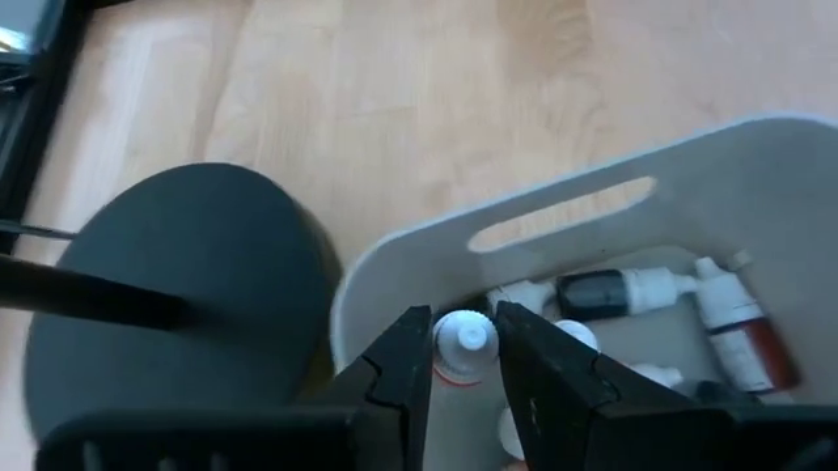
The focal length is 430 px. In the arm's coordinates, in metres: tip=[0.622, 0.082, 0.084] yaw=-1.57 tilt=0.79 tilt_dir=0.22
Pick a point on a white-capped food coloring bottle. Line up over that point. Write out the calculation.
White-capped food coloring bottle: at (464, 343)
Spot straight below the gripper: (461, 314)
Offset right in the image ≈ 0.002 m
Offset up in the image ≈ -0.009 m
Image right, in the arm's axes = (cos(yaw), sin(yaw)) = (cos(-1.57), sin(-1.57)) = (0.001, -1.000)
Image up, in the arm's axes = (-sin(yaw), cos(yaw)) = (1.000, 0.001)
Move = offset right × image right + offset up × image up = 0.002 × (0.001, -1.000) + (-0.009) × (1.000, 0.001) = (-0.009, -0.002) m
New position = tip + move = (0.622, 0.082) + (-0.009, -0.002) = (0.613, 0.080) m
Distance to move = √((-0.009)² + (-0.002)²) = 0.009 m
Lined up before moving (within 0.02 m)? 0.009 < 0.02, so yes
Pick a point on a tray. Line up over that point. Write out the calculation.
Tray: at (733, 149)
Spot straight below the gripper: (461, 314)
Offset right in the image ≈ 0.073 m
Offset up in the image ≈ 0.038 m
Image right, in the arm's axes = (cos(yaw), sin(yaw)) = (cos(-1.57), sin(-1.57)) = (0.001, -1.000)
Image up, in the arm's axes = (-sin(yaw), cos(yaw)) = (1.000, 0.001)
Move = offset right × image right + offset up × image up = 0.073 × (0.001, -1.000) + 0.038 × (1.000, 0.001) = (0.038, -0.073) m
New position = tip + move = (0.622, 0.082) + (0.038, -0.073) = (0.660, 0.009) m
Distance to move = √(0.038² + (-0.073)²) = 0.082 m
Lined up before moving (within 0.02 m)? 0.082 ≥ 0.02, so no
